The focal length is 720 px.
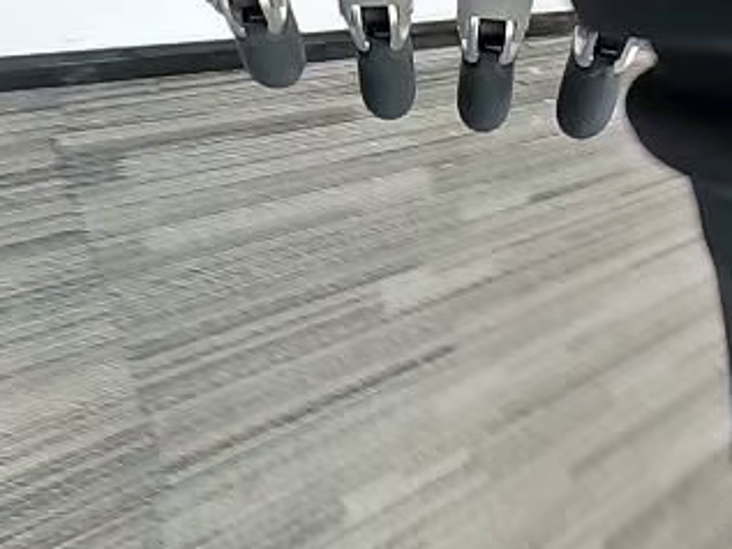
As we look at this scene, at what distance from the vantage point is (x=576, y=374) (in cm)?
89.8

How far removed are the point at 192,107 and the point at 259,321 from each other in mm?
198

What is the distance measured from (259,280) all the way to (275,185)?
9.1 cm

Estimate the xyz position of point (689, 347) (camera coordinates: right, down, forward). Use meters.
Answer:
(0.485, 0.110, 1.037)

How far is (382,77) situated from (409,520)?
2.121 feet

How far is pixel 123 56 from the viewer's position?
0.598 metres

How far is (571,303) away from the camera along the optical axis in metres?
0.902

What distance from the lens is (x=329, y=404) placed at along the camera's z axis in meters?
0.703

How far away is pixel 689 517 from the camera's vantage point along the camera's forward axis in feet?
3.347

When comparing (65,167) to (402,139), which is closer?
(65,167)

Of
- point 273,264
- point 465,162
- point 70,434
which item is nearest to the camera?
point 70,434

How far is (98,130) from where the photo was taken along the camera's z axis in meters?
0.606

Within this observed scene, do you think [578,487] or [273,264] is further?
[578,487]

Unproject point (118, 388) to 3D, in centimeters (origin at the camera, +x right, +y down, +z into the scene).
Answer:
(-19.7, 9.3, 60.0)

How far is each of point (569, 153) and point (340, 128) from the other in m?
0.342

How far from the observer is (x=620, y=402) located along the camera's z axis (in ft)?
3.091

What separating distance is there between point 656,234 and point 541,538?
459 millimetres

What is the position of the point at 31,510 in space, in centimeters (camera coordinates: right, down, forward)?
(-24.7, 17.7, 56.0)

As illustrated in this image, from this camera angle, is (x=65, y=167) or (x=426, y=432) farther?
(x=426, y=432)

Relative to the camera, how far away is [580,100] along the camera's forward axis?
0.157 meters

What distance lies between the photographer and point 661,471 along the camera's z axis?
989mm

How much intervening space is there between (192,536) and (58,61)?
0.395 m

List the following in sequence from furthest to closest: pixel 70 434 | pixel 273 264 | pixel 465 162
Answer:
pixel 465 162
pixel 273 264
pixel 70 434
